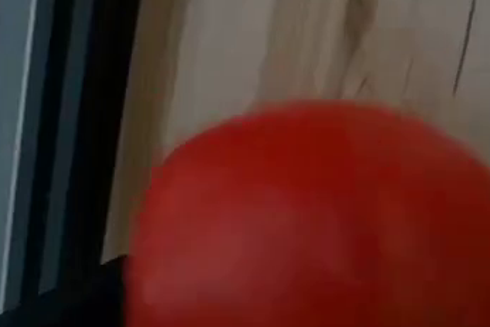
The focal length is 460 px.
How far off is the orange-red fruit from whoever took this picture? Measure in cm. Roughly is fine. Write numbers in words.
six centimetres
